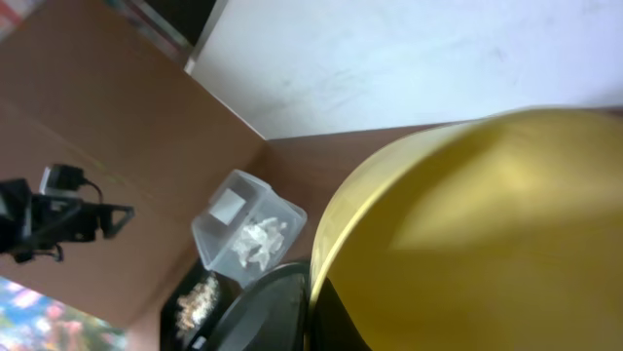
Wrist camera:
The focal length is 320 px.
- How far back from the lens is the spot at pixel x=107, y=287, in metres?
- approximately 1.021 metres
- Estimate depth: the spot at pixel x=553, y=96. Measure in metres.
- approximately 0.349 metres
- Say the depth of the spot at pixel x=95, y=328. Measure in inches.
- approximately 66.4 inches
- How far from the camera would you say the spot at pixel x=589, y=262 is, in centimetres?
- approximately 11.9 centimetres
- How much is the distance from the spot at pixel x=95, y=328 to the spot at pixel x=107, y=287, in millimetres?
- approximately 947 millimetres
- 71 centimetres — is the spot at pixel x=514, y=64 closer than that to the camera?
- yes
